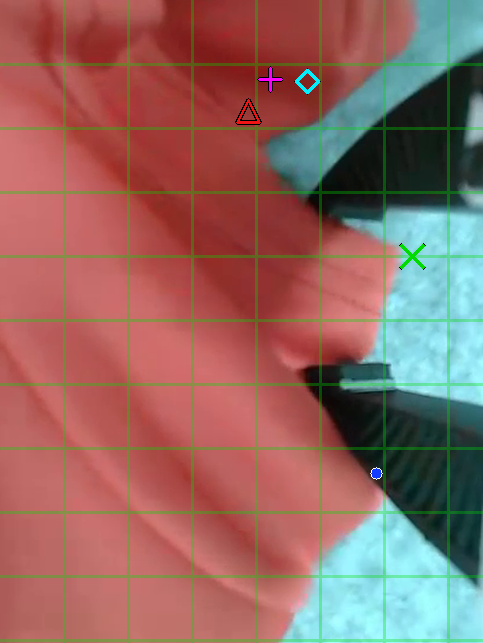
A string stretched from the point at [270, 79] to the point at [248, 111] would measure 7 millimetres.
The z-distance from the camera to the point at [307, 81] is 99 millimetres.
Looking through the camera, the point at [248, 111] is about 103 millimetres away.
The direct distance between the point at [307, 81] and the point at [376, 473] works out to 75 millimetres.
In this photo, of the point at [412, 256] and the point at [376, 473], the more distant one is the point at [412, 256].
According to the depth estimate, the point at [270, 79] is 100 millimetres from the camera.
